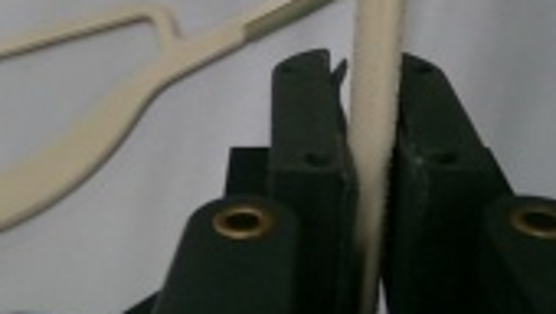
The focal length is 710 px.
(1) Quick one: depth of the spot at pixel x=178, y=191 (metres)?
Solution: It's 0.229 m away.
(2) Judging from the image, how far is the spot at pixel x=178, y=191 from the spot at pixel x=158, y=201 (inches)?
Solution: Estimated: 0.3 in.
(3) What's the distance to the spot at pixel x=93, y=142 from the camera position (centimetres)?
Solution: 23.5 cm.
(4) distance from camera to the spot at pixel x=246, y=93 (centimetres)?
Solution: The spot at pixel x=246, y=93 sits about 24.3 cm away.
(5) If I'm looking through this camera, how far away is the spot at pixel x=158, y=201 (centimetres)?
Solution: That's 22.8 cm.
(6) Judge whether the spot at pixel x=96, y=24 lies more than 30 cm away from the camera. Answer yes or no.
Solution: No.
